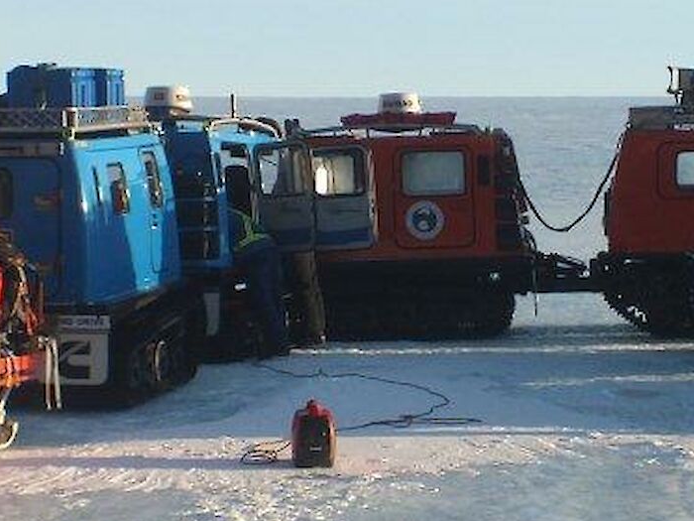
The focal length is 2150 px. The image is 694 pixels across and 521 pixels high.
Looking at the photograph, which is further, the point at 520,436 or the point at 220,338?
the point at 220,338

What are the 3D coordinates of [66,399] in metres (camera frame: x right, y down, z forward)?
(-2.20, 1.09, 17.06)

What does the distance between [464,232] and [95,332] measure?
6.31 metres

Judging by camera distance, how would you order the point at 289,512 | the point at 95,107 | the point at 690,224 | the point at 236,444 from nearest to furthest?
1. the point at 289,512
2. the point at 236,444
3. the point at 95,107
4. the point at 690,224

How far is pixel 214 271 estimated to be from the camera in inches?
783

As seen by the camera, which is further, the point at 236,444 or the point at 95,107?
the point at 95,107

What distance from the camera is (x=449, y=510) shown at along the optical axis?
12.8m

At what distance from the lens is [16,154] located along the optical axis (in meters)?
16.8

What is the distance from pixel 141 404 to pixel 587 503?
209 inches

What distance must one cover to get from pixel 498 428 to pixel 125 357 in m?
3.15

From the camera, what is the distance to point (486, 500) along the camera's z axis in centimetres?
1312

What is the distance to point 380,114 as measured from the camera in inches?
908

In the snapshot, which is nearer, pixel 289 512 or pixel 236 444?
pixel 289 512

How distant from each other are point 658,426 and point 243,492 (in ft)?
12.4

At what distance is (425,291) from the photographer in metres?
21.8

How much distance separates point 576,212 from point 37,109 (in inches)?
924

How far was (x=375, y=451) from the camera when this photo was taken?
48.7 ft

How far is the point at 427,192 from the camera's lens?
72.1 feet

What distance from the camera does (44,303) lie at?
16.4 m

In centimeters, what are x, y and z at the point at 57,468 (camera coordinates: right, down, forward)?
(-191, 138, 1439)

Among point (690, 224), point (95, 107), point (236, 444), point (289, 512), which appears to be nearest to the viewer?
point (289, 512)

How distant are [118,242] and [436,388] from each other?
286 centimetres

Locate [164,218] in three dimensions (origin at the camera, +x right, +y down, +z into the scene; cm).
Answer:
(-159, -36, 1884)
